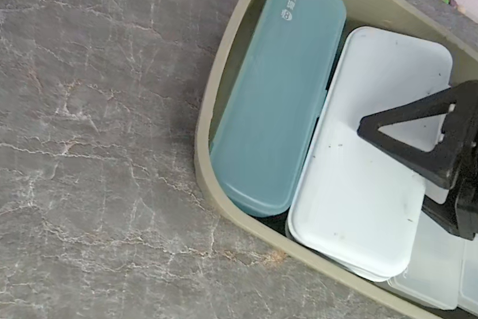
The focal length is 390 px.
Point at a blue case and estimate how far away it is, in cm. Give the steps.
Position in the image: (277, 100)
Opposite edges: (235, 80), (321, 107)
Size in the image = sqrt((321 - 235)^2 + (107 - 80)^2) = 90 px
Physical size ≈ 7.9 cm
Depth = focal length * physical size / size in the image = 390 * 7.9 / 90 = 34.2 cm
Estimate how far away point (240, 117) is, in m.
0.304
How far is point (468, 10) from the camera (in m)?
0.532
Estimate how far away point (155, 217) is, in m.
0.320
